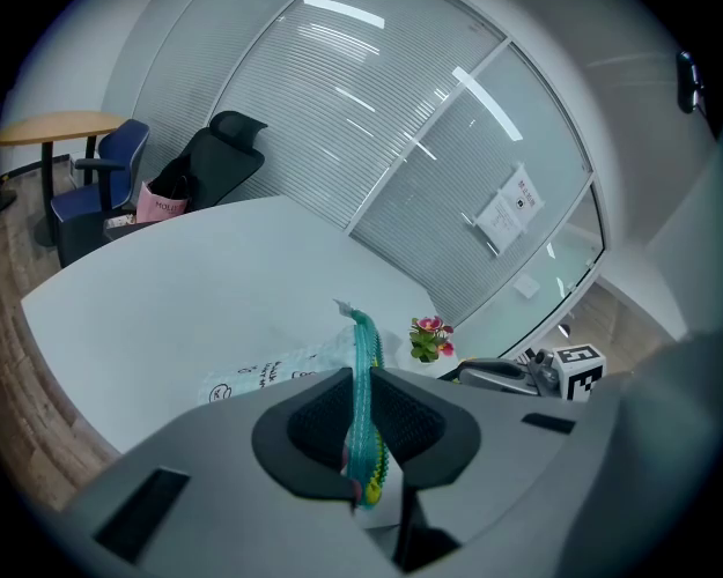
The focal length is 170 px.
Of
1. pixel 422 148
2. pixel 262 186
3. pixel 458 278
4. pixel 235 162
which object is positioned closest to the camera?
pixel 235 162

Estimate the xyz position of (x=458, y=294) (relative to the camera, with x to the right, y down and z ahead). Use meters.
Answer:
(0.677, 0.038, 1.129)

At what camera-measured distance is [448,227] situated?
2.961ft

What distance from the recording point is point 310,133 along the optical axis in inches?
26.18

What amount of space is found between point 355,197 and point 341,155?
22.2 cm

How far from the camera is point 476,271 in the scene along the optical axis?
103.4cm

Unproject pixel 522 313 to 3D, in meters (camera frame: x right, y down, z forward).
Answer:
(1.752, 0.281, 1.508)

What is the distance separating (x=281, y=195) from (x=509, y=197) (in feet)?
4.173

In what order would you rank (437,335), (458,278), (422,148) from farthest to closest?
1. (458,278)
2. (422,148)
3. (437,335)

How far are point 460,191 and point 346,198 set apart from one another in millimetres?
621

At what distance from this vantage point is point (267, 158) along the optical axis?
2.361 feet

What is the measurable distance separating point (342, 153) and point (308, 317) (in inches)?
32.10

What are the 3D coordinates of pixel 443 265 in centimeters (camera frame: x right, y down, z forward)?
(51.1, -14.6, 102.3)

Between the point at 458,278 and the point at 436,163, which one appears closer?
the point at 436,163

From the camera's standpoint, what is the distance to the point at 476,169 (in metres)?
0.726

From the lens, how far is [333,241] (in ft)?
2.394

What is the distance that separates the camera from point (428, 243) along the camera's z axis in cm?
95.6

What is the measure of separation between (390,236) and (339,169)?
17.51 inches

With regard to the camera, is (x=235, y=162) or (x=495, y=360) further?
(x=235, y=162)

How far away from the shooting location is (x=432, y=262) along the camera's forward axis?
1.017 metres

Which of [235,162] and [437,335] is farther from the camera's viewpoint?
[235,162]

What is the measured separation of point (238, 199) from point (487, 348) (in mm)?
2645

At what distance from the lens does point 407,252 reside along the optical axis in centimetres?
98.9
